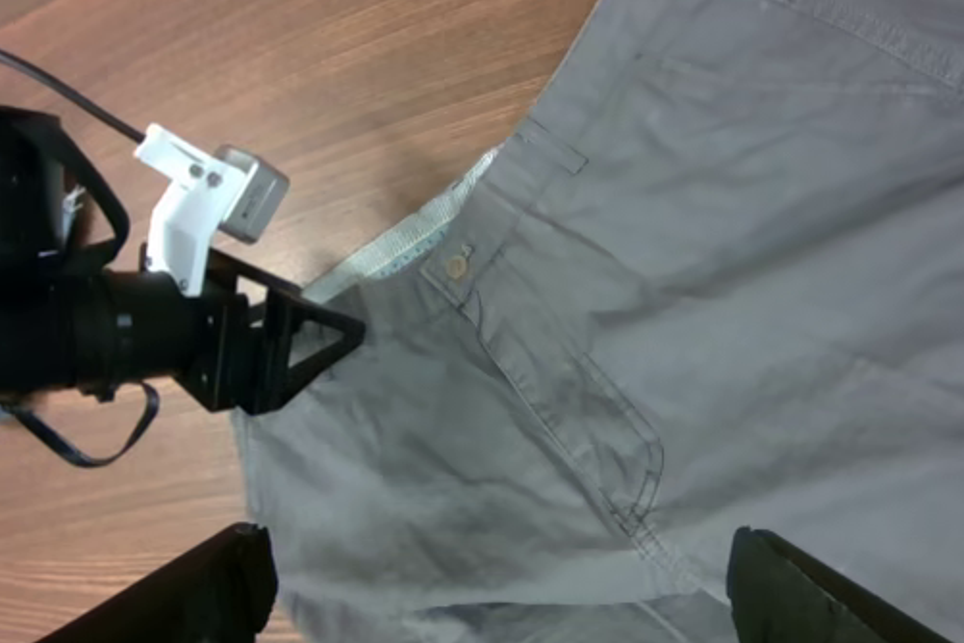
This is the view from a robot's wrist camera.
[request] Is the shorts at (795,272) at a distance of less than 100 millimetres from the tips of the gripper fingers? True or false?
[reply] False
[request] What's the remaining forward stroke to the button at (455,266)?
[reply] 30 centimetres
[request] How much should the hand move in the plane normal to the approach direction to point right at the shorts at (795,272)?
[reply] 15 centimetres to the right, 4 centimetres down
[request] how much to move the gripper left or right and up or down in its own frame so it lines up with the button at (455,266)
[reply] 3 centimetres to the left, 6 centimetres down
